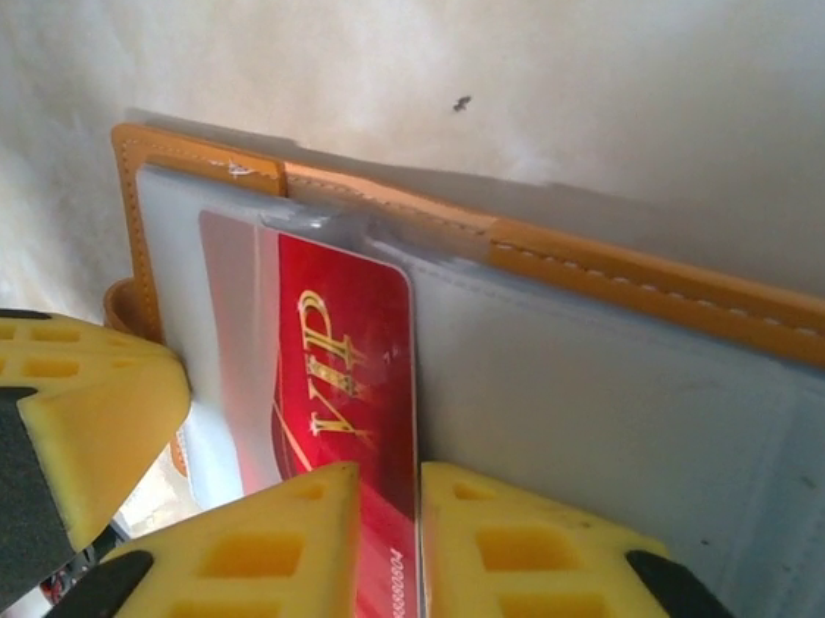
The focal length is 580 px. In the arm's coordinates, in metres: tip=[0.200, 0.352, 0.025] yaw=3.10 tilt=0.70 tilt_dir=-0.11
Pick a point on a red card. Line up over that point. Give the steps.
Red card: at (344, 354)
Where the gripper would land: (396, 485)
Offset right in the image ≈ -0.012 m
Offset up in the image ≈ 0.020 m
Image right, in the arm's axes = (cos(yaw), sin(yaw)) = (cos(3.10), sin(3.10)) = (-0.999, 0.042)
Image up, in the arm's axes = (-sin(yaw), cos(yaw)) = (-0.042, -0.999)
Move = offset right · image right + offset up · image up = -0.012 · (-0.999, 0.042) + 0.020 · (-0.042, -0.999) = (0.011, -0.020) m
New position = tip + move = (0.200, 0.352) + (0.011, -0.020) = (0.211, 0.332) m
Length of the move = √(0.011² + (-0.020)²) = 0.023 m
Already lined up (within 0.02 m)? 0.023 ≥ 0.02, so no
